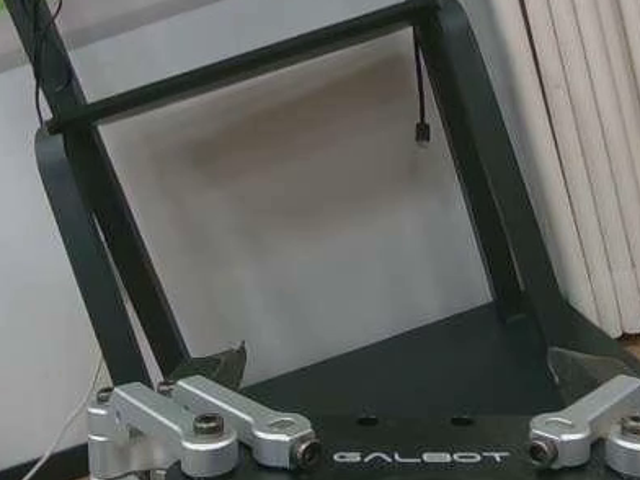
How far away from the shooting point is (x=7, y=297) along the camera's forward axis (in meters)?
1.095

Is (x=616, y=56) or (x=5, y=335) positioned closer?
(x=616, y=56)

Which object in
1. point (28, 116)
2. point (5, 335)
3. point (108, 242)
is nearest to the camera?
point (108, 242)

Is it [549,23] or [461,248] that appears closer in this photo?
[549,23]

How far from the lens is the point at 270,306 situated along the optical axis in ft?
3.616

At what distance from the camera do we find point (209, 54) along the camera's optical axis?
992mm

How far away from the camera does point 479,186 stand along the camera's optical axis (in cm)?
93.7

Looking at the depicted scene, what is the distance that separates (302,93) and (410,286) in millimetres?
373

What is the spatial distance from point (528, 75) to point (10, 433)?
1.044m

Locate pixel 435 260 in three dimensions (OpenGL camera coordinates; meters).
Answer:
(0.199, -0.035, -1.087)

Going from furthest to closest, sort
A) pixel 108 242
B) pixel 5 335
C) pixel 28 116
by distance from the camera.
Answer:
pixel 5 335
pixel 28 116
pixel 108 242

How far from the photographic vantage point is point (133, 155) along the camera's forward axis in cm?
103.6

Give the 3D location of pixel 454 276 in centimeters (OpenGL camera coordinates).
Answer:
(23.4, -6.4, -109.4)

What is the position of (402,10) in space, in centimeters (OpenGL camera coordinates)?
(9.6, 26.5, -72.1)

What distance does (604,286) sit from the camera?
93.6cm

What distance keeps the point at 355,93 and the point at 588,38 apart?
1.180 ft

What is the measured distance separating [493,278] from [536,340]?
0.120 meters

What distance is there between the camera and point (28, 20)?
0.850m

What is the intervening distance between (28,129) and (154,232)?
0.248 meters

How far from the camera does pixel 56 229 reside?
1064 millimetres

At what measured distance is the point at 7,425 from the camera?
3.787 feet

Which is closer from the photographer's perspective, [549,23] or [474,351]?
[549,23]

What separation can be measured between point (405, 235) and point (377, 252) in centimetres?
5.5
